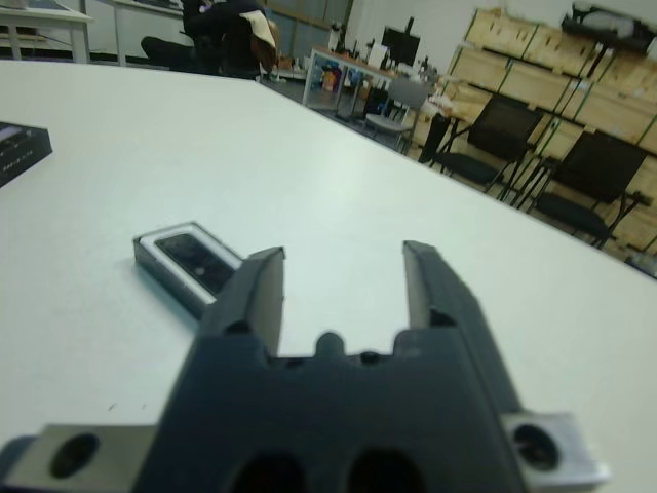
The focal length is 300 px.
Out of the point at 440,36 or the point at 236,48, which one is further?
the point at 440,36

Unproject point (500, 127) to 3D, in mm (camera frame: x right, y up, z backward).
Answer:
(1162, 976, -2184)

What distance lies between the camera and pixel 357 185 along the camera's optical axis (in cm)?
46.2

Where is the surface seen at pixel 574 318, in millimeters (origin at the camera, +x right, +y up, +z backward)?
(251, -59, -322)

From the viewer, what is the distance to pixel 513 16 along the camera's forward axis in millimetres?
2198

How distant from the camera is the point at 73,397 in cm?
14.6

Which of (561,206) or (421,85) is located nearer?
(561,206)

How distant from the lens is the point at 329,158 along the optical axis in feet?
1.710

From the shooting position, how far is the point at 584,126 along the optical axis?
1.961m

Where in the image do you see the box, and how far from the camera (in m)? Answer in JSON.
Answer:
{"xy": [154, 243], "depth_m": 0.215}

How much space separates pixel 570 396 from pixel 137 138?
0.537 metres

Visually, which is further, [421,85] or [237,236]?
[421,85]

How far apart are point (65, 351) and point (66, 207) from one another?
15.4 cm

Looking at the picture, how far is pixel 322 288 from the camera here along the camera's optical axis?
0.847 ft

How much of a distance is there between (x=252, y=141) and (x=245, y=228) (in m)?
0.258

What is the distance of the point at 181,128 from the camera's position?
454mm

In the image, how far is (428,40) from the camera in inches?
138.71

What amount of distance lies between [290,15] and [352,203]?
15.899ft
